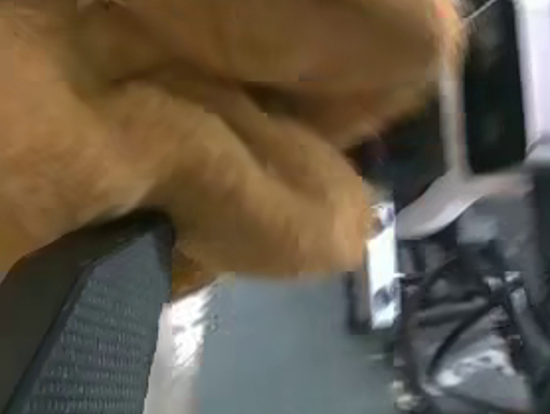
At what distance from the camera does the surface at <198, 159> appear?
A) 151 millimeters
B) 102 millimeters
B
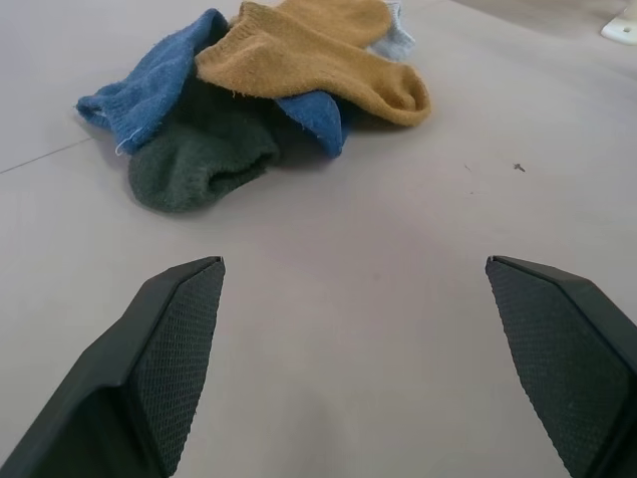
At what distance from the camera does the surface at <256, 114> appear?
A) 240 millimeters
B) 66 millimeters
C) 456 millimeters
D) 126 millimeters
A
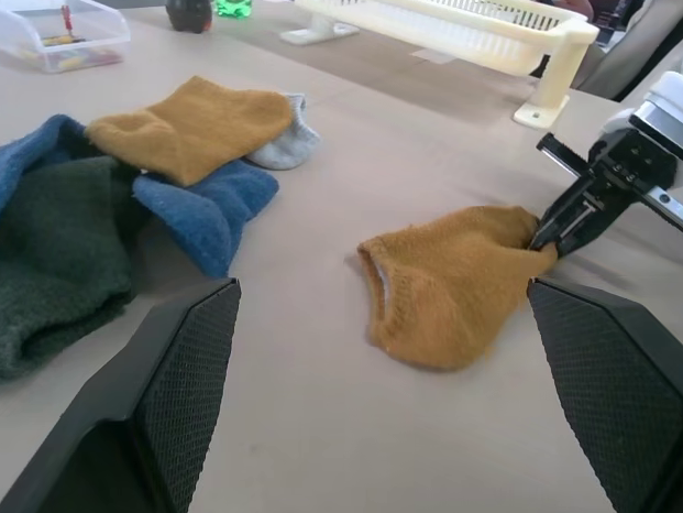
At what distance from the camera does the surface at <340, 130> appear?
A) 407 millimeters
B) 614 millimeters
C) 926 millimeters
A
